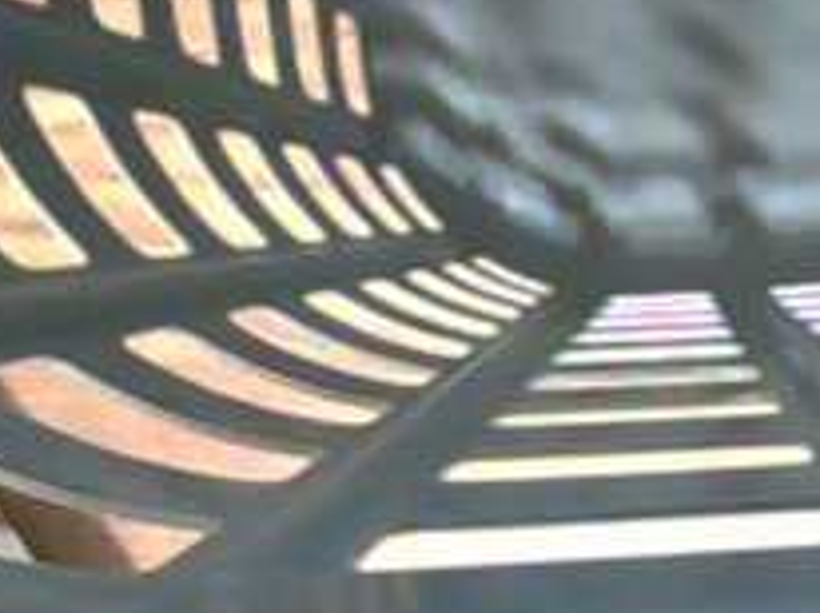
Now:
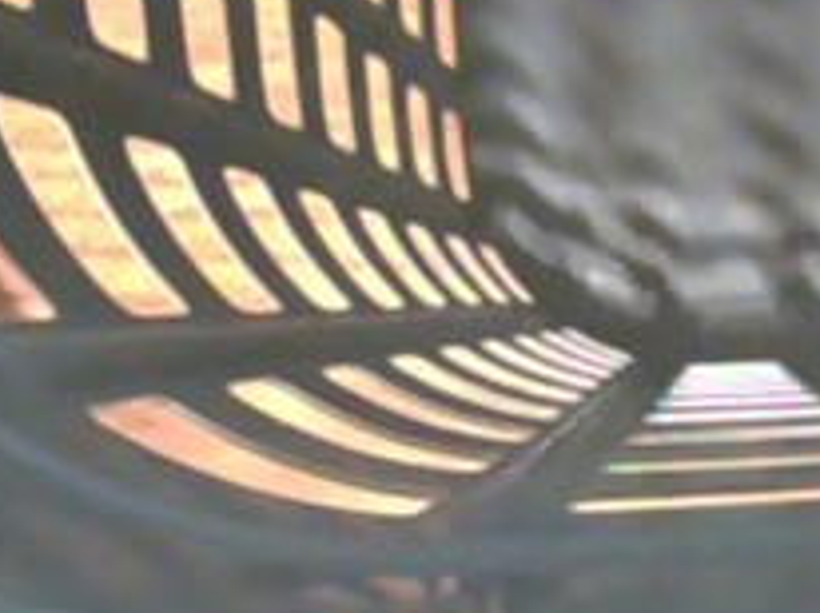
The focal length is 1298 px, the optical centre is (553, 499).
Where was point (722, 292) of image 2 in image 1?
[652, 214]
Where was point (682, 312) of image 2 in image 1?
[609, 237]
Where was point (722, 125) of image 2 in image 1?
[649, 28]
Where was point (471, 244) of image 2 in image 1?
[368, 166]
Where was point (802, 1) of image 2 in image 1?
out of view
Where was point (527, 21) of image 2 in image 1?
out of view
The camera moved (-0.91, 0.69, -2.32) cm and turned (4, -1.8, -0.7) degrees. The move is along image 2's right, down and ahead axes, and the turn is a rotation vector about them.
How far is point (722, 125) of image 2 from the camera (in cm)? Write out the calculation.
In image 1: (649, 28)
Lens distortion: small
Without the rotation = (649, 28) rotated by (-4, 1.8, 0.7) degrees = (693, 128)
Shift in x = 693 - 722 = -29 px
Pixels from centre = 693 - 553 = 140 px
Depth = (focal length * move right - pixels from centre * move ahead) / shift = (1298 * (-0.91) - 140 * (-2.32)) / (-29) = (-1181.18 - (-324.8)) / (-29) = -856.38 / (-29) = 29.5 cm
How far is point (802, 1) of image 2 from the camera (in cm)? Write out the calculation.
In image 1: out of view, so can't triangulate
Depth by eye ~ 29.2 cm
